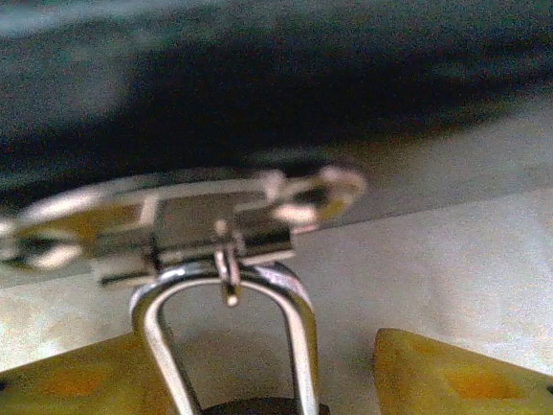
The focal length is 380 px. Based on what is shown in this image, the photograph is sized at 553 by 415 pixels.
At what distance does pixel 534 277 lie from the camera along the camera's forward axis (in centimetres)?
10.0

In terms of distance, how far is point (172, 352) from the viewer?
68 millimetres

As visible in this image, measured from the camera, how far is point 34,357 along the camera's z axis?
0.308ft

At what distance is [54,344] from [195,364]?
37 millimetres

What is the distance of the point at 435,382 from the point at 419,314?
0.034m

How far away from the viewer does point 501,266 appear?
0.100 metres

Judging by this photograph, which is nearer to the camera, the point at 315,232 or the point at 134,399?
the point at 134,399

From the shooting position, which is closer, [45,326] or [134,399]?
[134,399]

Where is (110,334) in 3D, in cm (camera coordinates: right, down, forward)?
(-4.2, 3.2, 9.5)

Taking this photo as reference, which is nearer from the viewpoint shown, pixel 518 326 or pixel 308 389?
pixel 308 389

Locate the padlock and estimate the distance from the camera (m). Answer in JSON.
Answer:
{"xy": [304, 357], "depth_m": 0.072}

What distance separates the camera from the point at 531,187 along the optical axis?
0.101 metres

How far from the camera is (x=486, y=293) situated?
0.099 m

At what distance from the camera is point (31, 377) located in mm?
65

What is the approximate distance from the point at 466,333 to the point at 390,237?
3.1 cm

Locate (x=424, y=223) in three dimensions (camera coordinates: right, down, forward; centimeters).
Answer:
(4.0, 0.4, 10.1)

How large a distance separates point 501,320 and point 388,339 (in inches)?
1.44

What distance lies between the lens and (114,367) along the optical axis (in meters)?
0.070
